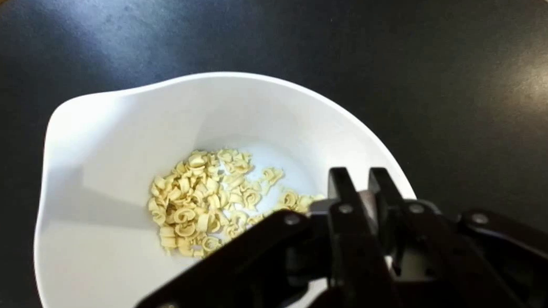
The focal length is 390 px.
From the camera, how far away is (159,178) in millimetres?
375

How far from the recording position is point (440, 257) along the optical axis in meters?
0.09

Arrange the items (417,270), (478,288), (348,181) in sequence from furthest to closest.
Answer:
(348,181) > (417,270) > (478,288)

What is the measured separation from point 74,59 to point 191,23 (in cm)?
13.2

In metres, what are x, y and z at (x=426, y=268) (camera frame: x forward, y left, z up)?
(0.102, -0.041, -0.031)

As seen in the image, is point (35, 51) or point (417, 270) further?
point (35, 51)

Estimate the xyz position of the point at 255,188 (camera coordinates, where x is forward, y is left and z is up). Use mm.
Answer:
(389, 18, -34)

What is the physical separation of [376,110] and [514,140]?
17.7cm

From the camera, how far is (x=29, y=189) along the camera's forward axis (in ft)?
1.44

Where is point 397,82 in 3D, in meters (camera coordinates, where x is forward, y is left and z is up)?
(0.445, -0.145, 0.084)

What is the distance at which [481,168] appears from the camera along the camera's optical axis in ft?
1.51

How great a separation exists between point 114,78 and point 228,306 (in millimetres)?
401

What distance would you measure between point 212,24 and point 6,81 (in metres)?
0.23

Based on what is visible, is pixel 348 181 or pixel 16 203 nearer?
pixel 348 181

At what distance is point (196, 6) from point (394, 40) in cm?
22.7

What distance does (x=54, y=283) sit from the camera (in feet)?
1.00

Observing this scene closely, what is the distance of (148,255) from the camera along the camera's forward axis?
1.254 ft

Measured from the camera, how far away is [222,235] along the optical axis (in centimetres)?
39.6

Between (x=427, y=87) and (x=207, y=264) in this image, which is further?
(x=427, y=87)

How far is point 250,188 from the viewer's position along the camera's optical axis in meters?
0.39

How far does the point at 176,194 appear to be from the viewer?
0.39 m

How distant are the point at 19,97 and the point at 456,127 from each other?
0.49m

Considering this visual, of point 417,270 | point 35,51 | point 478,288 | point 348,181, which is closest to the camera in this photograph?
point 478,288
